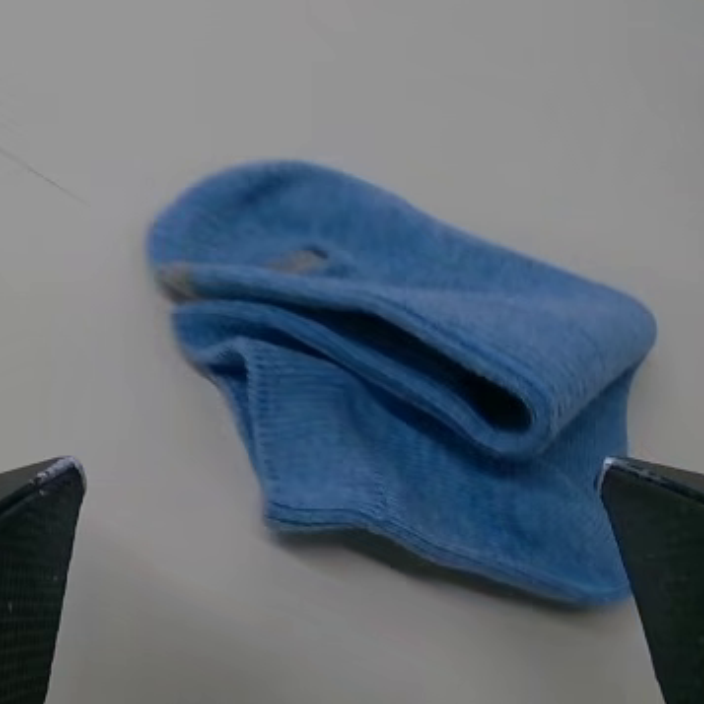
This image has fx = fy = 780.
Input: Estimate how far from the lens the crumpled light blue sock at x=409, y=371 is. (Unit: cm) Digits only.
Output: 16.0
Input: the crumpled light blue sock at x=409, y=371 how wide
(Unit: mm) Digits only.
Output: 105
